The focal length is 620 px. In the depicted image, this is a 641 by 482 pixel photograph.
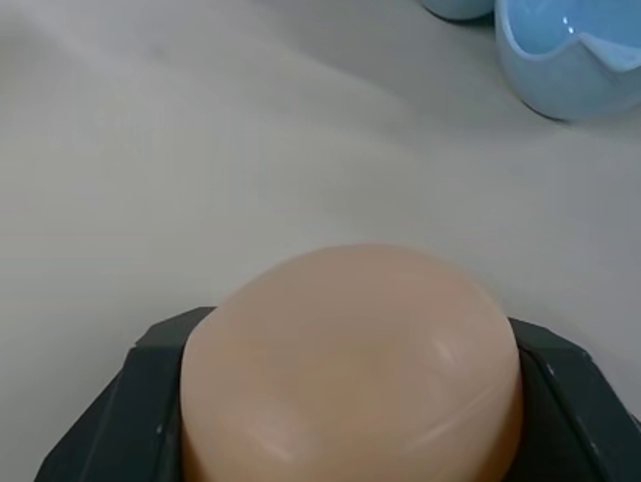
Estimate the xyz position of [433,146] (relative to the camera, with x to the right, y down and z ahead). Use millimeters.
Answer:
(26, -22, 147)

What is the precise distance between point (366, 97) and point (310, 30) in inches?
1.13

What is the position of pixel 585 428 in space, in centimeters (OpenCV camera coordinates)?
(2.8, 2.0, 6.4)

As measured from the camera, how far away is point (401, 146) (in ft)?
0.479

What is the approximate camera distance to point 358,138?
14.6 cm

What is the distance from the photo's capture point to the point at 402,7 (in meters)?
0.178

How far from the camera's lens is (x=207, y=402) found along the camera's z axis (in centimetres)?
6.6

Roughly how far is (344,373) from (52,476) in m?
0.032

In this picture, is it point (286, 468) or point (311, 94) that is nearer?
point (286, 468)

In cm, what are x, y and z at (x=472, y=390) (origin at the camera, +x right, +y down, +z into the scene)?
(1.7, 1.7, 6.9)

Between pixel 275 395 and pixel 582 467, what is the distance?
0.032 meters

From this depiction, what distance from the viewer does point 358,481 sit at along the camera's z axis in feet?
0.204

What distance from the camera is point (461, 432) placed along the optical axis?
0.067 m

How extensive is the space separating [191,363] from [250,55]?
10.9 centimetres

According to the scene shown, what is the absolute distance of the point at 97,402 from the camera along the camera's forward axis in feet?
0.222

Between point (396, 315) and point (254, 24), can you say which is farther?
point (254, 24)

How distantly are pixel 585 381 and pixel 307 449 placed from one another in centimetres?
3.3

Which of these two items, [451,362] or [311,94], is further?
[311,94]

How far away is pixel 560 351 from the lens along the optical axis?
76mm

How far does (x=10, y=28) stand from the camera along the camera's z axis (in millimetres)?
153

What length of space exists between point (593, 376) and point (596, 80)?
0.086 meters
